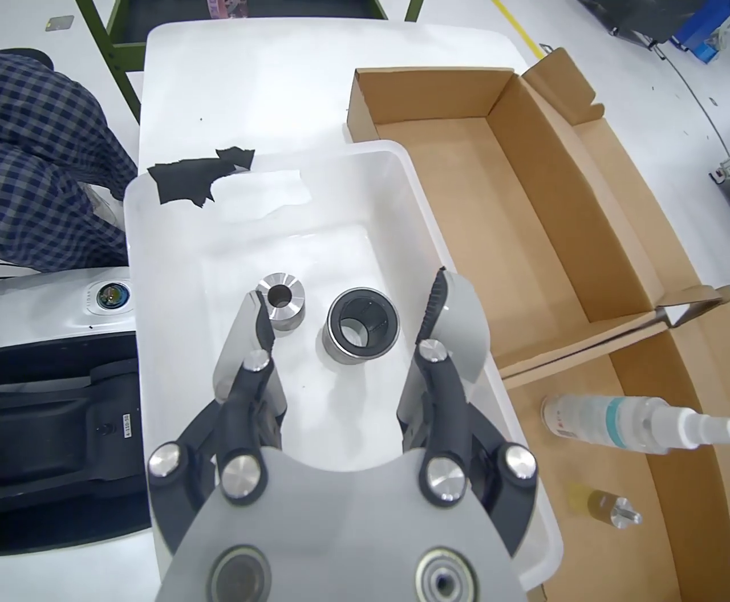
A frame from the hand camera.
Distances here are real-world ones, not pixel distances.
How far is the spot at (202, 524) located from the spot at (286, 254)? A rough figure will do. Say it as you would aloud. Two hundred forty-two millimetres
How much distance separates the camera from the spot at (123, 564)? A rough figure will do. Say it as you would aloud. Three hundred forty-seven millimetres
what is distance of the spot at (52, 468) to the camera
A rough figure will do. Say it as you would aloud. Four hundred eighteen millimetres
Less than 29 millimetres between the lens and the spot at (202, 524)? No
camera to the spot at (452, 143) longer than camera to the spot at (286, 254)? Yes
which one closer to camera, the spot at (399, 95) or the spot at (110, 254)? The spot at (399, 95)
